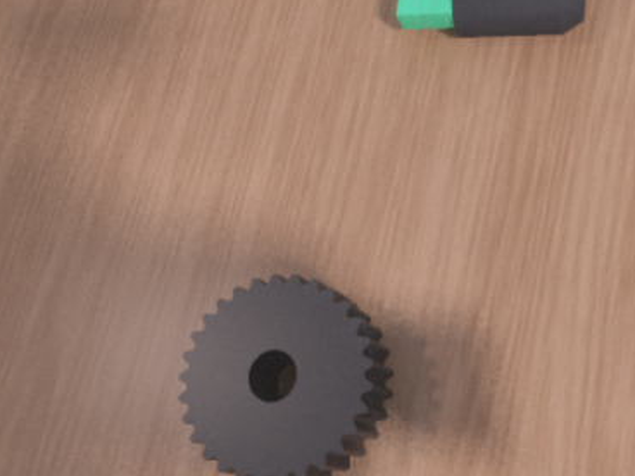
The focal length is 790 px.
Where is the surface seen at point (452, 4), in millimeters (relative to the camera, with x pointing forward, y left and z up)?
(234, -41, 71)

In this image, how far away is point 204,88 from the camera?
0.28 metres

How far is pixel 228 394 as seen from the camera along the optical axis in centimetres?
22.1

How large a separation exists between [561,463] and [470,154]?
0.09 metres

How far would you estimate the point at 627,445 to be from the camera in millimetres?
197

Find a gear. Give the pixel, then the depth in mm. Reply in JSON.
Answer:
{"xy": [254, 368], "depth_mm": 224}

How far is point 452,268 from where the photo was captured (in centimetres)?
22.9

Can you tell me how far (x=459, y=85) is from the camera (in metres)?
0.25

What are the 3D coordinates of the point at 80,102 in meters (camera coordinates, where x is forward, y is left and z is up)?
(0.301, 0.087, 0.050)

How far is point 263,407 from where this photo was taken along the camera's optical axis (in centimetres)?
21.6

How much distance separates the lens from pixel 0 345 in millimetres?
280

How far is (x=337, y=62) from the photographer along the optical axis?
0.27 metres
